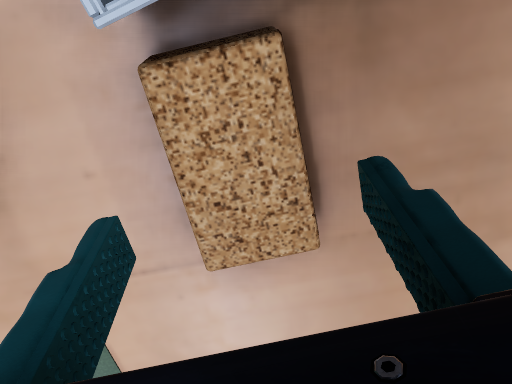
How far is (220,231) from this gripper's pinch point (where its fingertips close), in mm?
60

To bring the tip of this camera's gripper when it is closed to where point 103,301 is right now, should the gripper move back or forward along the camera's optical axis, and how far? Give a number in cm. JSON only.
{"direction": "back", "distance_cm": 2.6}

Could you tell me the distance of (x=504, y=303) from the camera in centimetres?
6.1

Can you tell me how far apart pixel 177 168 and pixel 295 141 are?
5.6 cm

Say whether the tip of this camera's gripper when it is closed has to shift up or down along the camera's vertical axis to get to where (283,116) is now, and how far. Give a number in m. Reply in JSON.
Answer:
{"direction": "up", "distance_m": 0.040}

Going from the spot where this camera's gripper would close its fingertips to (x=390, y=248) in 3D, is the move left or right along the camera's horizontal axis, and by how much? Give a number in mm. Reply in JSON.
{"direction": "right", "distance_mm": 44}

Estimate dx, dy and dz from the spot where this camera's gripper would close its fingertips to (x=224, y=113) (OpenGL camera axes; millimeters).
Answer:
(-9, 41, -31)

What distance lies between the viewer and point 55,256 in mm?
247

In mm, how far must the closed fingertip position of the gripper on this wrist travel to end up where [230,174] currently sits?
47

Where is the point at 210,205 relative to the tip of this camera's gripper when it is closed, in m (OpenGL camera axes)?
(-0.017, 0.001, -0.051)

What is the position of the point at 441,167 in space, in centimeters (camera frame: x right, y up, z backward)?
(10.2, 1.4, -23.1)

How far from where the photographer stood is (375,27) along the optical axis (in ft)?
0.65

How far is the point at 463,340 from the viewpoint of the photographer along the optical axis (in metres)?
0.06

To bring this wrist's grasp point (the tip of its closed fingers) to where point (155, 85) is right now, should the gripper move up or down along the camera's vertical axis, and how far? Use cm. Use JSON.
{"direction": "up", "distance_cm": 5.2}

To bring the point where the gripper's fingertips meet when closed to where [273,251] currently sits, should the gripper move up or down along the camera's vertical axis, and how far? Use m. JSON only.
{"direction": "down", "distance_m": 0.024}

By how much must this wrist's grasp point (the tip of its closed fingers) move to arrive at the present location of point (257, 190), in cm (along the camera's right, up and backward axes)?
(0.6, 0.8, -4.8)

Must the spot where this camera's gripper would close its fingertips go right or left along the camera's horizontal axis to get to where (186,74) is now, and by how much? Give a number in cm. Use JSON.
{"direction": "left", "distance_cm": 2.4}

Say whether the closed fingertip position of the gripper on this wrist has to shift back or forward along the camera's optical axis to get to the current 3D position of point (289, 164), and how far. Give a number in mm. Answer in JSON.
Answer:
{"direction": "forward", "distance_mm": 43}

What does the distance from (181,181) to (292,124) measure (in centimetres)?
5.8

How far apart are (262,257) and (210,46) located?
10.7 cm
